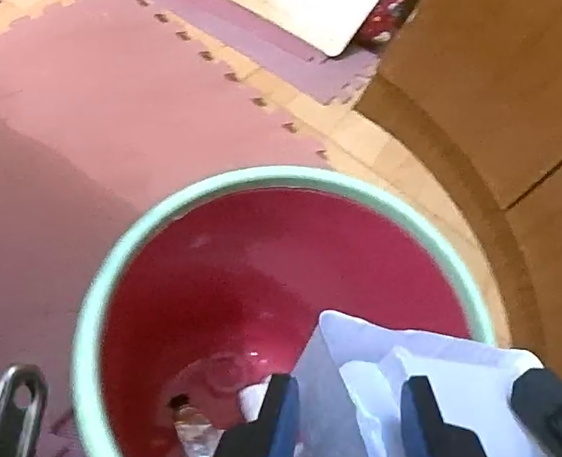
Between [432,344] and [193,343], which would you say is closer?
[432,344]

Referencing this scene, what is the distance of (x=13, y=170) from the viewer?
0.499m

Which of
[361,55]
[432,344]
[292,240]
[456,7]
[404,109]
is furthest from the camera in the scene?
[361,55]

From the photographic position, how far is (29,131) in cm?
53.2

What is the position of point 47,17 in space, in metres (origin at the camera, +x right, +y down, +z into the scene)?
(-0.401, -0.355, 0.648)

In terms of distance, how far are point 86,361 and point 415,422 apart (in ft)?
0.494

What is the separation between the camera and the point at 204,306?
0.392m

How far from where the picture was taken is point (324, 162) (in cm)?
62.6

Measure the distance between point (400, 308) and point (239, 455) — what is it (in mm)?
249

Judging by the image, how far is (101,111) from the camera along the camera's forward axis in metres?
0.579

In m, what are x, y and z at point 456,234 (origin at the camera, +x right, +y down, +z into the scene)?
(0.270, 0.006, 0.682)

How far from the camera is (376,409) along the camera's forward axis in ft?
0.402

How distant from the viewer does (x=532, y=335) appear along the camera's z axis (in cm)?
52.4

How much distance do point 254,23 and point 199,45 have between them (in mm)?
150

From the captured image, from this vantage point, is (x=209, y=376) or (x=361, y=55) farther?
(x=361, y=55)

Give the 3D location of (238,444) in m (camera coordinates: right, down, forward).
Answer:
(-0.011, 0.048, 0.096)

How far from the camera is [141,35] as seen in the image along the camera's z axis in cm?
67.9

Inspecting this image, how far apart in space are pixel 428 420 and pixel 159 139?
1.794ft

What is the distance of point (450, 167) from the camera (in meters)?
0.706

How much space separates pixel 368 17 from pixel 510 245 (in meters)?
0.497

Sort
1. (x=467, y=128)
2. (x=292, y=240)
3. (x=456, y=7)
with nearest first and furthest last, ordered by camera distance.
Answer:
1. (x=292, y=240)
2. (x=456, y=7)
3. (x=467, y=128)

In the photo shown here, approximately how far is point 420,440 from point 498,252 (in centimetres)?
63.0

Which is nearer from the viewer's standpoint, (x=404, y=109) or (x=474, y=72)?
(x=474, y=72)
